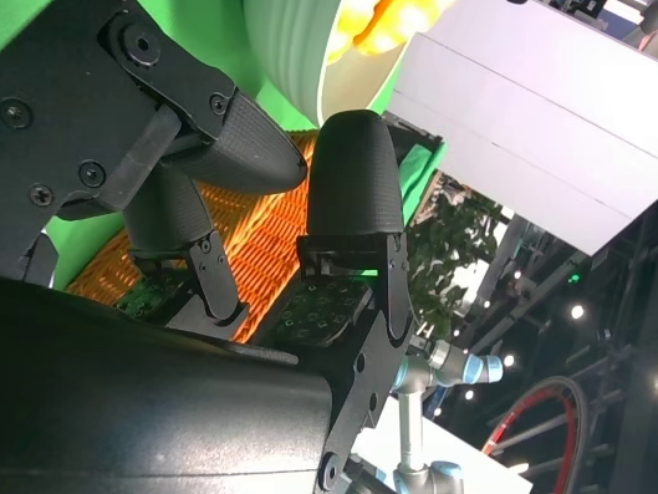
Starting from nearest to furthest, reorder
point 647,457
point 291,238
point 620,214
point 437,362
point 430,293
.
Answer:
point 291,238, point 437,362, point 620,214, point 647,457, point 430,293

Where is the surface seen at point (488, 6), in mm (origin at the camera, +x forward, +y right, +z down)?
(2243, 738, -1113)

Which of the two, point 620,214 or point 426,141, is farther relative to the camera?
point 620,214

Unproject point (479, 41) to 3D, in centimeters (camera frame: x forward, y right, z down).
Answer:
(236.6, 73.6, -100.4)

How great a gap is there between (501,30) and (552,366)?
394.8 cm

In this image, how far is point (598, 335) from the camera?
457.9 cm

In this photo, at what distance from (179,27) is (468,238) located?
4431 mm

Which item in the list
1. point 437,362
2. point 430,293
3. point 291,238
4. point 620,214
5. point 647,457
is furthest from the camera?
point 430,293

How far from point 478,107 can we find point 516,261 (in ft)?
11.644

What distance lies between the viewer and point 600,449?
3.833m

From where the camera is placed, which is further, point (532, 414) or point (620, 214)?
point (532, 414)

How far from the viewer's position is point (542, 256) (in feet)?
18.164

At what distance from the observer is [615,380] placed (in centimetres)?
411.3

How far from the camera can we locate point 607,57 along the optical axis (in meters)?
2.106

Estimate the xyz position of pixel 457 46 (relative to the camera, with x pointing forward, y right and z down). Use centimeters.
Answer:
(244.2, 64.6, -100.9)

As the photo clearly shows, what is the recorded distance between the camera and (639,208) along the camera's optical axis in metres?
2.462

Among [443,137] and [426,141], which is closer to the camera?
[426,141]

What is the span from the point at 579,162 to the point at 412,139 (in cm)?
161.3

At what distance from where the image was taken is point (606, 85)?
217.9cm

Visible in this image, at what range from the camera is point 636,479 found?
3.179 metres

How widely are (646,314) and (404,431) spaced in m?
3.441

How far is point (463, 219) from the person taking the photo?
4.353 meters

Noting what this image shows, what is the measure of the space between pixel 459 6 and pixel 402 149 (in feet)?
4.746
